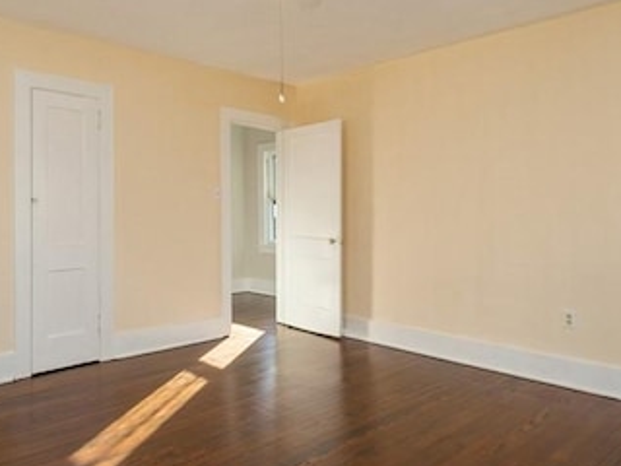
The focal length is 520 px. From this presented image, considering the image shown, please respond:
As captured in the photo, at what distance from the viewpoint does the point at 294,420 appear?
306cm

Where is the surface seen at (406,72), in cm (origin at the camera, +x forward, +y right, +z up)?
(476, 81, 143)

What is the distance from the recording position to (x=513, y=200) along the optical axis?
422cm

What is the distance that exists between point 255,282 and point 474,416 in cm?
525

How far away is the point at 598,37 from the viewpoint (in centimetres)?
379

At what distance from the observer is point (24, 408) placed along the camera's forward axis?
119 inches

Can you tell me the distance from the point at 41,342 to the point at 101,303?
0.55 m

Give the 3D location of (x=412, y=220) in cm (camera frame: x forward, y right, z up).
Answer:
(479, 86, 12)

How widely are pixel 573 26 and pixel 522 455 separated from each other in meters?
2.86

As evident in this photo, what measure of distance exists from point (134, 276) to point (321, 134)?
2288mm

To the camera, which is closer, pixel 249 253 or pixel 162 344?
pixel 162 344

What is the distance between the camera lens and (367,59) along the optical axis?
187 inches

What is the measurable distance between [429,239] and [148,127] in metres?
2.63

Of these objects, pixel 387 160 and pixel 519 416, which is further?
pixel 387 160

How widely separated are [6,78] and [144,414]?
2.54m

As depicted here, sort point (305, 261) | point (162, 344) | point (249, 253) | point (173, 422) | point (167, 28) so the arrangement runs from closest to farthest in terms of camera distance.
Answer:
point (173, 422), point (167, 28), point (162, 344), point (305, 261), point (249, 253)

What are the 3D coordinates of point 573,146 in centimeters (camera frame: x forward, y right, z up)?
(393, 178, 61)

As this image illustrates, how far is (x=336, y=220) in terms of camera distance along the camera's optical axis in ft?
16.7

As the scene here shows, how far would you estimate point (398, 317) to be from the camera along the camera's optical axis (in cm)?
488

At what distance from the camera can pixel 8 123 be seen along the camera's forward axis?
3.47 meters

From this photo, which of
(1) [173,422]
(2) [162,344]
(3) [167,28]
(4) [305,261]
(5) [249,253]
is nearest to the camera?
(1) [173,422]

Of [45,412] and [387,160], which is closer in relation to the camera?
[45,412]

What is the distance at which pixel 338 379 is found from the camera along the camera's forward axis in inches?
152
